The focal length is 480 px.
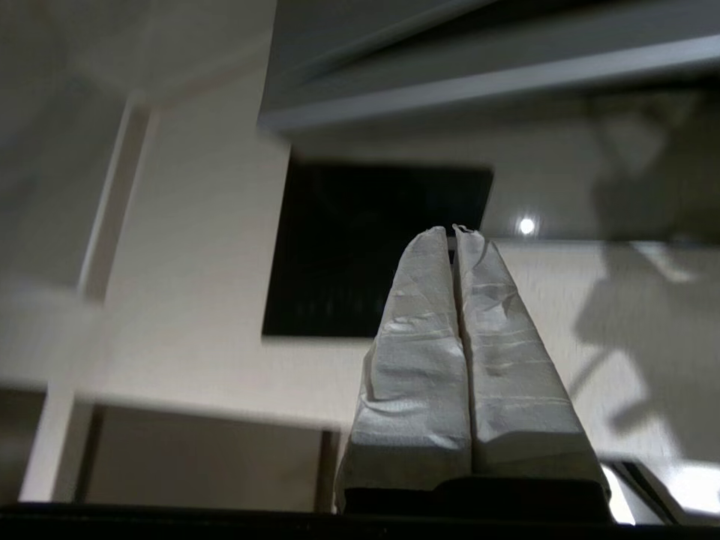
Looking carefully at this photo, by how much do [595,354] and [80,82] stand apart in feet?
3.47

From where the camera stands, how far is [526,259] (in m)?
0.48

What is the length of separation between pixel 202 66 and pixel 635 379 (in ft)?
2.88

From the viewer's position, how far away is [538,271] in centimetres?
46.9

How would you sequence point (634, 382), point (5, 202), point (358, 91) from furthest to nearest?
point (5, 202), point (634, 382), point (358, 91)

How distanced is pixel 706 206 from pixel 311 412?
475 mm

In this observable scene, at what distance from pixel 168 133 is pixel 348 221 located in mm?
562

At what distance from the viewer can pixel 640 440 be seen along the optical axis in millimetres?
383

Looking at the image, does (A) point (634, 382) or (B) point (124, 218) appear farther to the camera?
(B) point (124, 218)

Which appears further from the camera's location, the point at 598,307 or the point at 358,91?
the point at 598,307

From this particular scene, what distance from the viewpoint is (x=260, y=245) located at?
2.432 feet

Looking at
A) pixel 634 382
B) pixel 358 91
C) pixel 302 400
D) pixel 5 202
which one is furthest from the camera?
pixel 5 202

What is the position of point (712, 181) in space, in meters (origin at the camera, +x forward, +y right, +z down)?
(0.389, 0.306, -0.077)

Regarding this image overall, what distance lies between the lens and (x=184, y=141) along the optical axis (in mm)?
964

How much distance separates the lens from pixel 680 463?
1.188ft

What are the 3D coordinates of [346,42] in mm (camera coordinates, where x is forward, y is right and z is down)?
(294, -8, -138)

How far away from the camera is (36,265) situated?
911 millimetres

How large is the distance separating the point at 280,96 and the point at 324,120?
0.141 ft

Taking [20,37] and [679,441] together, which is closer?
[679,441]

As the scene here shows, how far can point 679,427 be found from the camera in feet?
1.21

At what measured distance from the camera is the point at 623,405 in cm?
39.7

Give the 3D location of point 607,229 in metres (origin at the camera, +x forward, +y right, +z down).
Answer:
(0.436, 0.234, -0.039)

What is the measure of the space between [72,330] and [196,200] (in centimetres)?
41.3
